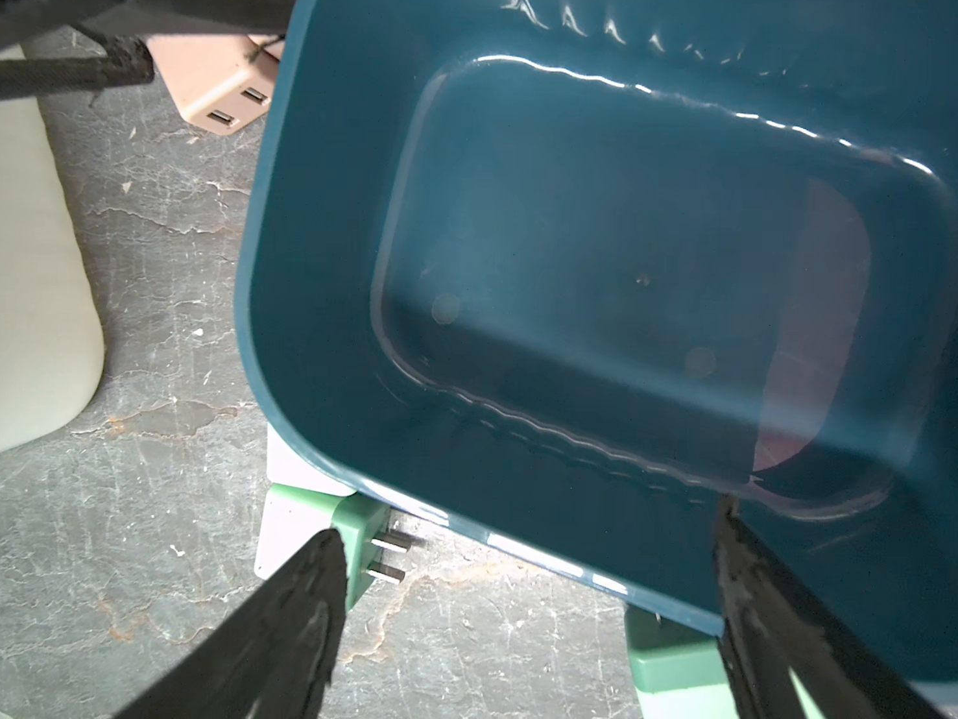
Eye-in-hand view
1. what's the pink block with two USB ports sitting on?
the grey cracked-looking surface
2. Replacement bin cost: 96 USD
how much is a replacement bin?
96 USD
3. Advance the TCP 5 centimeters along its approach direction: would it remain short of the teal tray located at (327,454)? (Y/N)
N.
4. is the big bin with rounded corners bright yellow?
no, it's dark teal
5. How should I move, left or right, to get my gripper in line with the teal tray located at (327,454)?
That's left.
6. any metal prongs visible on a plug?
yes, two prongs
